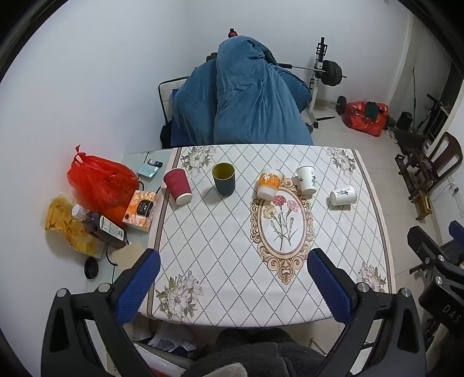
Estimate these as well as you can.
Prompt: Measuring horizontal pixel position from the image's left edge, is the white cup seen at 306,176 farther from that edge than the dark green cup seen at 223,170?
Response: Yes.

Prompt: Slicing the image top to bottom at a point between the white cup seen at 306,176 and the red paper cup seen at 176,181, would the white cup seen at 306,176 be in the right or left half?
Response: Right.

